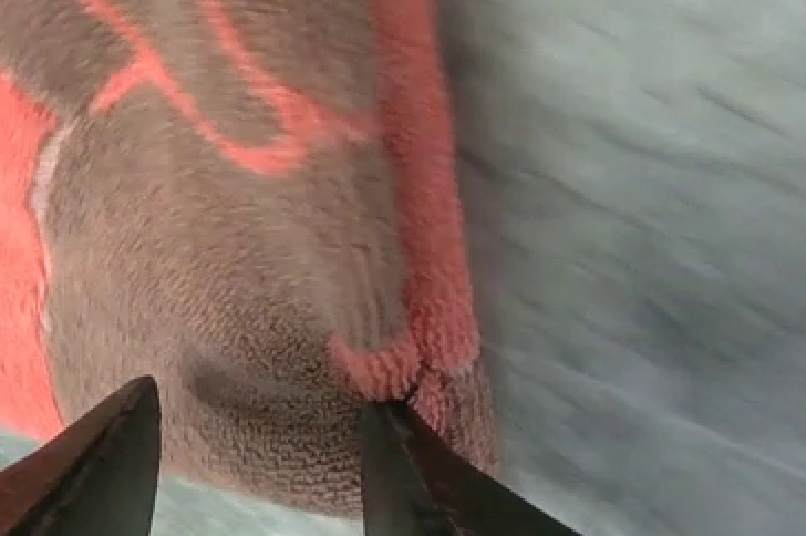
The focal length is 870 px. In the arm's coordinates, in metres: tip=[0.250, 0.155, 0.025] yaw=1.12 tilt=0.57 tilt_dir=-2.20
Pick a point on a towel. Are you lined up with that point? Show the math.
Towel: at (85, 36)
Going straight down, the gripper lands at: (256, 400)
Error right in the image: about -0.031 m
Error up in the image: about 0.057 m
Image right, in the arm's axes = (cos(yaw), sin(yaw)) = (cos(1.12), sin(1.12)) = (0.436, 0.900)
Image up, in the arm's axes = (-sin(yaw), cos(yaw)) = (-0.900, 0.436)
Move = error right * image right + error up * image up = -0.031 * (0.436, 0.900) + 0.057 * (-0.900, 0.436) = (-0.065, -0.003) m
New position = tip + move = (0.250, 0.155) + (-0.065, -0.003) = (0.185, 0.152) m
Distance to move = sqrt((-0.065)^2 + (-0.003)^2) = 0.065 m
Lined up (within 0.02 m)? 0.065 >= 0.02, so no
